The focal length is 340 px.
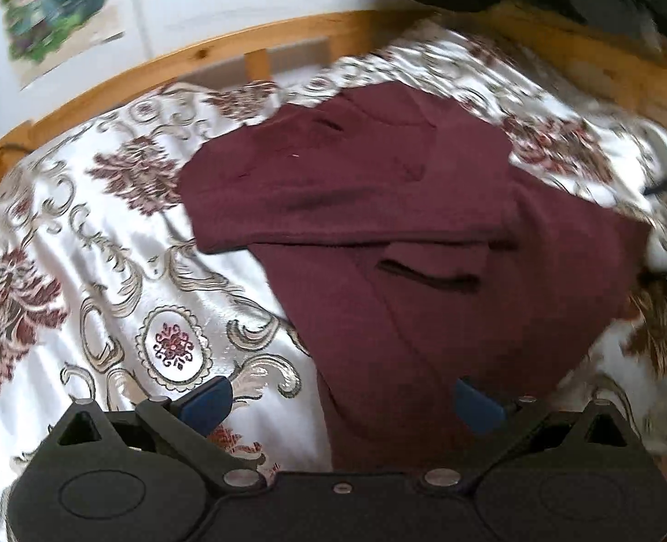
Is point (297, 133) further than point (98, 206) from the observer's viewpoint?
Yes

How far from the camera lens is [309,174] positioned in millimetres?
413

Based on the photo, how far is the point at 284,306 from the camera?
0.883ft

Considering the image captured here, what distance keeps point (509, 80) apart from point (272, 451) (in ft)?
2.19

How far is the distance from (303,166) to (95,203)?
267 millimetres

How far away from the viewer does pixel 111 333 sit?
21.8cm

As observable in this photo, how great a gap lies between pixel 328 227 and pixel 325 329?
0.12 metres

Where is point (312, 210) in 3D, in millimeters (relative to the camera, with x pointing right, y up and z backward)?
(-22, 63, -355)

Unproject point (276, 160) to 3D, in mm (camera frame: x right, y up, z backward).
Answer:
(-77, 149, -443)

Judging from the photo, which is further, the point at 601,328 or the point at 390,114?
the point at 390,114

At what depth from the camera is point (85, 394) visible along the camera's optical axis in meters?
0.18

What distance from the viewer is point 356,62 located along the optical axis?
0.61 meters

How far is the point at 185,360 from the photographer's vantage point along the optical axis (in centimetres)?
24.2

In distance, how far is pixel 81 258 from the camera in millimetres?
275

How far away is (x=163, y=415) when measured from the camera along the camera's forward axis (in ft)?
0.27

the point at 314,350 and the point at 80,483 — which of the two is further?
the point at 314,350

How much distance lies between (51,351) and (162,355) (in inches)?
3.82

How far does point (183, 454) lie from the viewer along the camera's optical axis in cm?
6.4

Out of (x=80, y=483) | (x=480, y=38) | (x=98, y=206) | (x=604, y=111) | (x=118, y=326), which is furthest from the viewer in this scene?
(x=480, y=38)

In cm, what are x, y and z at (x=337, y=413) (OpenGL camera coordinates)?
(0.2, -8.6, -19.7)

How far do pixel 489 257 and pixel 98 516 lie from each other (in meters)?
0.32

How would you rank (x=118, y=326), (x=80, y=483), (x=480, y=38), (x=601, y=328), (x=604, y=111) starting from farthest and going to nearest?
(x=480, y=38) > (x=604, y=111) > (x=118, y=326) > (x=601, y=328) > (x=80, y=483)

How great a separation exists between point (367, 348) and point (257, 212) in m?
0.21
